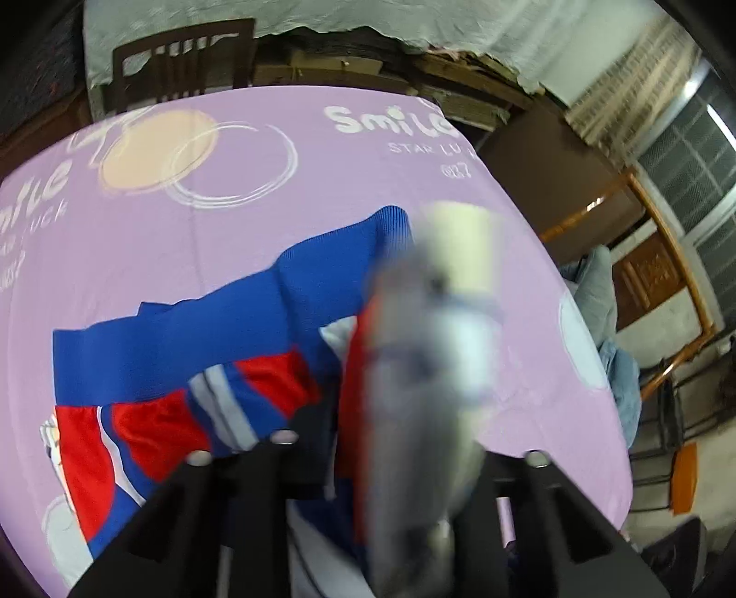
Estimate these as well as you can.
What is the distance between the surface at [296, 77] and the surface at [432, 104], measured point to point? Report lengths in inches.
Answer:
25 in.
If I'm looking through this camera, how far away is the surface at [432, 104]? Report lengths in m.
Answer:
0.43 m.
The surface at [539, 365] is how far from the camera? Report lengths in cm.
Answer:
26 cm.
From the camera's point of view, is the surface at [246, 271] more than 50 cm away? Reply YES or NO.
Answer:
NO.
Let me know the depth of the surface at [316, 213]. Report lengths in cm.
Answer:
24 cm.
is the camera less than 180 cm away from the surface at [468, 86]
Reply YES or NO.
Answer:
YES.
